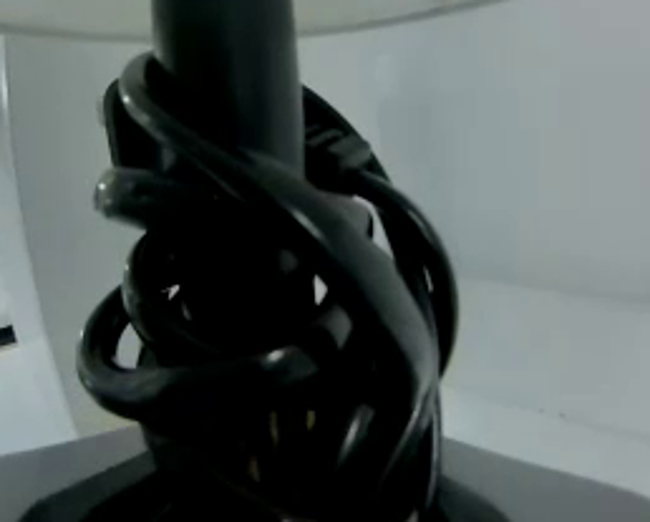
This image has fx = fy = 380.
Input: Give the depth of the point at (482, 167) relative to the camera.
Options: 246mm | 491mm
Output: 246mm
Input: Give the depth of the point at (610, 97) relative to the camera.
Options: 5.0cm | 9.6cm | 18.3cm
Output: 18.3cm
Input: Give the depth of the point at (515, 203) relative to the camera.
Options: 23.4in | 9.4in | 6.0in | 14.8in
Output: 9.4in
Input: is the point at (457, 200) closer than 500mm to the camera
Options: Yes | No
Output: Yes
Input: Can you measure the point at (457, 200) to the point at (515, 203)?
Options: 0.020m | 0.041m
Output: 0.041m
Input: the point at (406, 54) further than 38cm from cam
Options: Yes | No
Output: No
